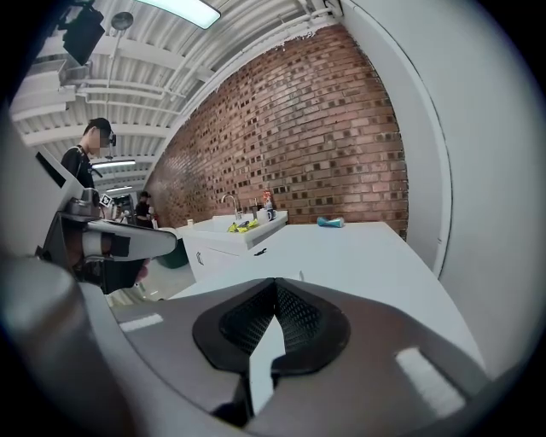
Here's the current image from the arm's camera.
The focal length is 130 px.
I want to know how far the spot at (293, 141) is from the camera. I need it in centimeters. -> approximately 85.1 cm
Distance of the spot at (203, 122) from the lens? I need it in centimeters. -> approximately 133.2 cm
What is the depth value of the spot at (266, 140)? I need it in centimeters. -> approximately 95.5 cm
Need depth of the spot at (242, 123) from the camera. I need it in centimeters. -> approximately 103.4 cm
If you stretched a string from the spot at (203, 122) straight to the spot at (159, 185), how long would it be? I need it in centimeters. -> approximately 275.0 cm
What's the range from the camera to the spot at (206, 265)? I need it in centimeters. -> approximately 96.7 cm
